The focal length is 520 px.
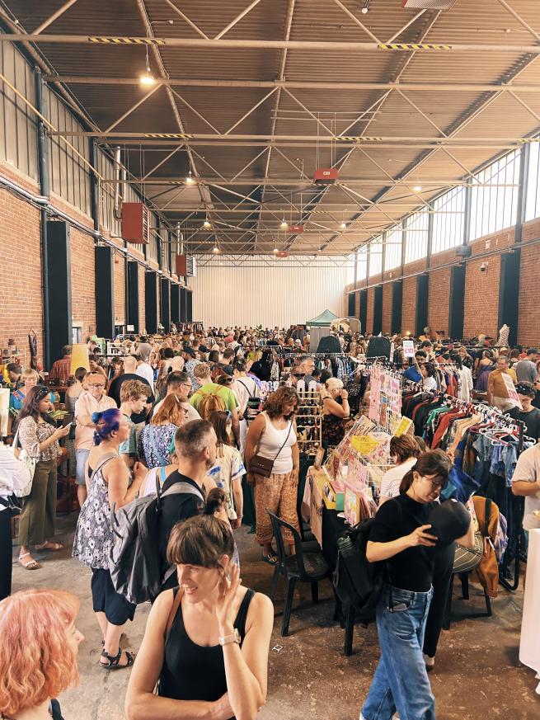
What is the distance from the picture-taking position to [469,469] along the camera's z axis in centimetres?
493

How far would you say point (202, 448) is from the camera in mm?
2596

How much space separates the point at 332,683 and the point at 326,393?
3.61 metres

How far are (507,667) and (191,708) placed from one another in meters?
2.70

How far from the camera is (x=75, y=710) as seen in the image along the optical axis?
9.64 ft

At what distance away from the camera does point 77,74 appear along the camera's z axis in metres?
10.4

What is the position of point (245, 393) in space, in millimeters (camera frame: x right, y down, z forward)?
(-320, 437, 6746)

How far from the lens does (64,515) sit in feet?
19.3

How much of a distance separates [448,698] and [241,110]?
39.7 feet

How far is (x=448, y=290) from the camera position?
20.8 metres

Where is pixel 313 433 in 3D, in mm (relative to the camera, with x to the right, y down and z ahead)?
(533, 896, 6363)

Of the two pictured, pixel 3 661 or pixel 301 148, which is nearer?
pixel 3 661

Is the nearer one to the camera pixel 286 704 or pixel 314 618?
pixel 286 704

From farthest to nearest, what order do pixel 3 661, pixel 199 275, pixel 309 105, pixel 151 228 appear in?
pixel 199 275 → pixel 151 228 → pixel 309 105 → pixel 3 661

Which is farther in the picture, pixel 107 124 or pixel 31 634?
pixel 107 124

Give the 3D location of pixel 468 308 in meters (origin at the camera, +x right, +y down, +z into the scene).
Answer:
(7.24, -1.89, 19.00)

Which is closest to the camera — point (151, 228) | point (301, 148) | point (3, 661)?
point (3, 661)

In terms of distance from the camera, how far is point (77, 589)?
4258mm

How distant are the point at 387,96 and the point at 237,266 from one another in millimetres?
26771

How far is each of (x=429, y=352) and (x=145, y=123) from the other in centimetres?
889

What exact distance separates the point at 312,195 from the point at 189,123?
361 inches

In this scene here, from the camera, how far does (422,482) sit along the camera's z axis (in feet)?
8.05

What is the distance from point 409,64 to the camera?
9922mm
